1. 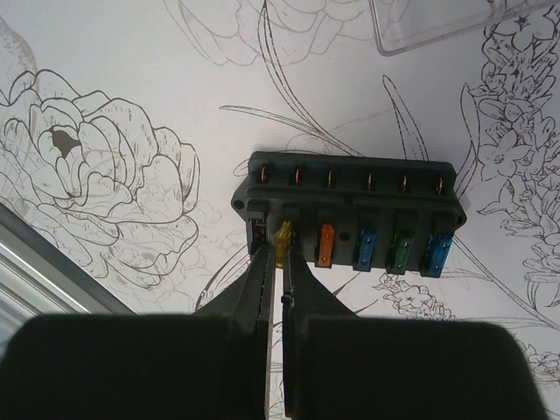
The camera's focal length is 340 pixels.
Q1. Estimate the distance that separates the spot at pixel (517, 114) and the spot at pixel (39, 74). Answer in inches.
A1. 8.5 in

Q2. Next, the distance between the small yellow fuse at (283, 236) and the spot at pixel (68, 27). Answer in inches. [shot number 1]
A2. 5.1 in

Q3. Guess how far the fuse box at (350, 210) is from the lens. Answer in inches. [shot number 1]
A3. 5.7 in

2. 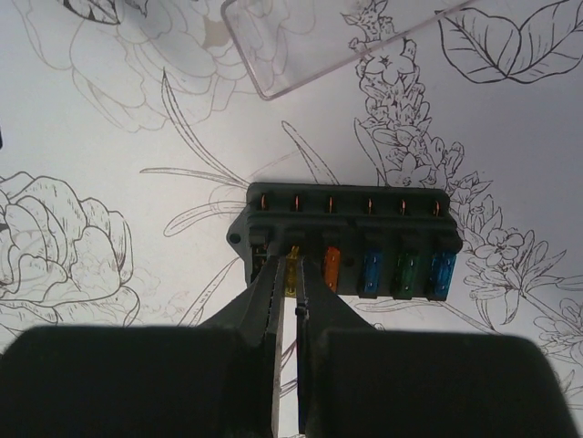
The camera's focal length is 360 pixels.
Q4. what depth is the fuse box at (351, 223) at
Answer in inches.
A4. 6.0 in

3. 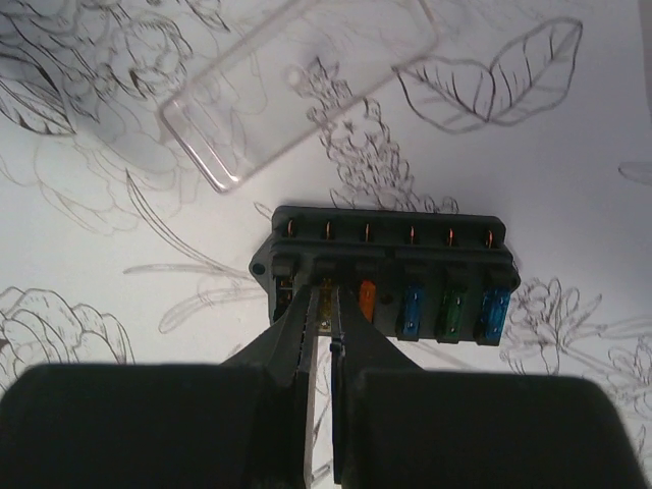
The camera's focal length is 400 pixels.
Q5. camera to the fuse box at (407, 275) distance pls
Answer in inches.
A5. 5.7 in

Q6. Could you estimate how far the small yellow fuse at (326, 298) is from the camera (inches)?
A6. 5.1 in

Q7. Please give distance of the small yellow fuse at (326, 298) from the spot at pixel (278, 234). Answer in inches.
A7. 1.7 in

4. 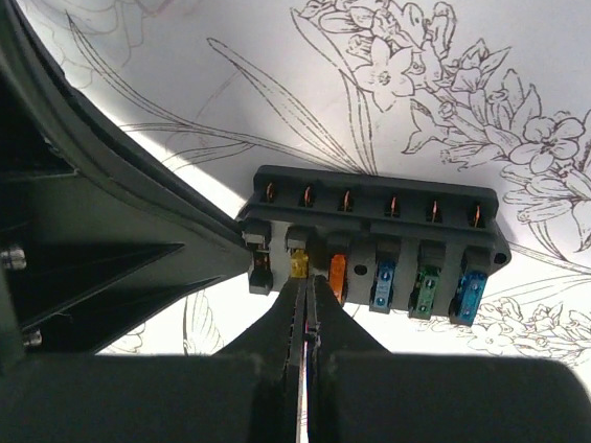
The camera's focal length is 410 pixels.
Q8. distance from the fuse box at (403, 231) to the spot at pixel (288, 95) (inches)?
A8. 2.6 in

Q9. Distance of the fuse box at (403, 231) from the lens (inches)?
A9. 5.7 in

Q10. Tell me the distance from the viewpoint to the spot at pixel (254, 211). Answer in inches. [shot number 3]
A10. 6.7 in

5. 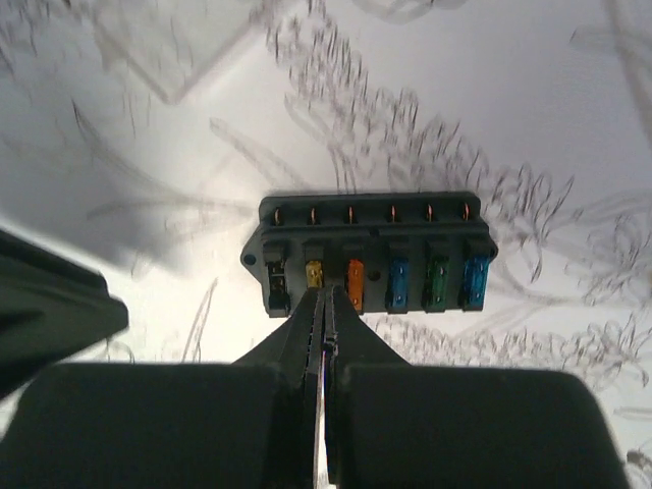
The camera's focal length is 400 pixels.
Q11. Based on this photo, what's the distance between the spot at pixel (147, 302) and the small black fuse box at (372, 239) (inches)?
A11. 4.6 in

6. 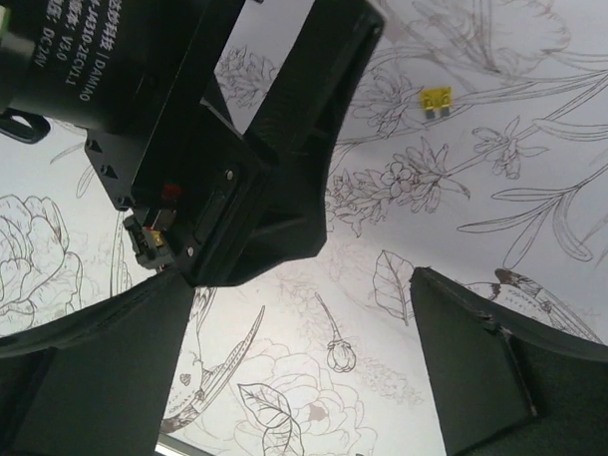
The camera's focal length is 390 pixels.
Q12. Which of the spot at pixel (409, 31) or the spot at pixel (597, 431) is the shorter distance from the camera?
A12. The spot at pixel (597, 431)

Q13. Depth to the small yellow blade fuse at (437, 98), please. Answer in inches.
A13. 9.8 in

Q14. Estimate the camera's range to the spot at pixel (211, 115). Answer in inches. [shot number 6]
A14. 5.2 in

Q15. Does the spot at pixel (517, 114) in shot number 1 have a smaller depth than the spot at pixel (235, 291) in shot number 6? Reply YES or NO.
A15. YES

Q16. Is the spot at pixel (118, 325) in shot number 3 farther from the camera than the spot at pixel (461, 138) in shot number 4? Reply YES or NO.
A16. YES

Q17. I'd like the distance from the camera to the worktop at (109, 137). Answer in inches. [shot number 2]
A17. 6.5 in

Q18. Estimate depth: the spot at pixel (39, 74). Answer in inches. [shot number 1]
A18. 6.3 in

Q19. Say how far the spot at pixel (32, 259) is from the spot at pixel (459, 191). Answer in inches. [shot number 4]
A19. 5.4 in

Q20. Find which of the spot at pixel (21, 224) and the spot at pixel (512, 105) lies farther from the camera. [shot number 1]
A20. The spot at pixel (21, 224)

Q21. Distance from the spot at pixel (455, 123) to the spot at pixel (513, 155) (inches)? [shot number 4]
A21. 0.9 in

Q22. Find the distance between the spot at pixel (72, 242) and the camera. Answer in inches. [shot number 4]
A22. 4.2 in

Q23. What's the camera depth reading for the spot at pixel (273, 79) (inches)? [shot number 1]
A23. 5.8 in

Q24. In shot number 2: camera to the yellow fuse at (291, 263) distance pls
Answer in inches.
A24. 5.3 in

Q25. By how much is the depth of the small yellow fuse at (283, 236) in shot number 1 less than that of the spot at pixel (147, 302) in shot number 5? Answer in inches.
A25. 2.1 in

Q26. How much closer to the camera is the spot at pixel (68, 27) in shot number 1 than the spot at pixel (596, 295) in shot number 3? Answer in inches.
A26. 1.1 in

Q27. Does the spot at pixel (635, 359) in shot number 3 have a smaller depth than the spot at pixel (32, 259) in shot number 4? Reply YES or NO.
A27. NO

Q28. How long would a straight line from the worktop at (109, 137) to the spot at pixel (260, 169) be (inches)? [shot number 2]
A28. 2.8 in

